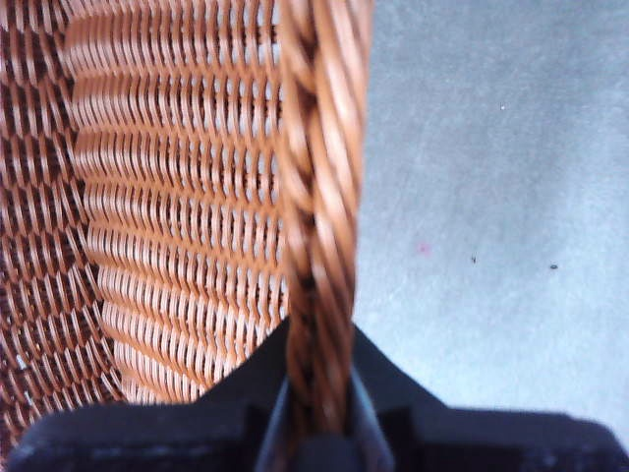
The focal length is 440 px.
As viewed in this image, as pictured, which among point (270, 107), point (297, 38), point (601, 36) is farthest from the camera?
point (601, 36)

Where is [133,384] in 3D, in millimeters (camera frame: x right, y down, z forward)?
(-102, 81, 240)

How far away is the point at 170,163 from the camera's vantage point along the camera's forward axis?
7.94 inches

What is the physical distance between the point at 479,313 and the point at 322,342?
0.883ft

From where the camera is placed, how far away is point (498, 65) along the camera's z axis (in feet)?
1.067

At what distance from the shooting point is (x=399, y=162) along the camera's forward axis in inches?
13.60

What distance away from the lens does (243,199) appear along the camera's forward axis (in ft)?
0.597

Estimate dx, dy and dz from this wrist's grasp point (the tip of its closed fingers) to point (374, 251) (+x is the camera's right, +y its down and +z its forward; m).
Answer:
(0.042, -0.013, 0.218)

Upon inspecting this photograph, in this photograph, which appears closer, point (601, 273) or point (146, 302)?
point (146, 302)

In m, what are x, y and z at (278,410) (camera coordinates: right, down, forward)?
(-0.008, 0.031, 0.077)

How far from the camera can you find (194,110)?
19.0 cm

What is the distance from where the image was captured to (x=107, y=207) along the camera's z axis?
0.231m

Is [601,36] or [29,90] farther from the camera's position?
[601,36]

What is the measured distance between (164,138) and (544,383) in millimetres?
300

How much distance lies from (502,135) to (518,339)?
150mm

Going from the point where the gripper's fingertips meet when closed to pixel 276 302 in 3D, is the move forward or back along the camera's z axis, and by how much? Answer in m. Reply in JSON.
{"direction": "forward", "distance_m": 0.043}

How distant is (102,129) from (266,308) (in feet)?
0.420

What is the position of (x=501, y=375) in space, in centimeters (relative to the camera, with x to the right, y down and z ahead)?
(13.2, 10.3, 32.7)

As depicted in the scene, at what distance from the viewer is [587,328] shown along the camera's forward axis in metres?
0.312

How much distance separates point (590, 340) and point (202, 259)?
27.3cm

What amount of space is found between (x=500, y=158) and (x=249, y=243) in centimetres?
22.3

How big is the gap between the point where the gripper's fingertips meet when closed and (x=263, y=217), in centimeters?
6.0

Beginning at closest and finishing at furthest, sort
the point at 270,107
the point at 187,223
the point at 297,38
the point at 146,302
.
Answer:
1. the point at 297,38
2. the point at 270,107
3. the point at 187,223
4. the point at 146,302

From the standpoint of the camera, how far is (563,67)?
1.030 feet

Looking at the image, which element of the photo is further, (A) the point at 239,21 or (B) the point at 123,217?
(B) the point at 123,217

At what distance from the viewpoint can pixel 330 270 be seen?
87 millimetres

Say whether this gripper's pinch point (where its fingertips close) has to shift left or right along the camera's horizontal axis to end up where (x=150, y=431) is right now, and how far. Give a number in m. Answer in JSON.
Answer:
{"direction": "left", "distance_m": 0.021}
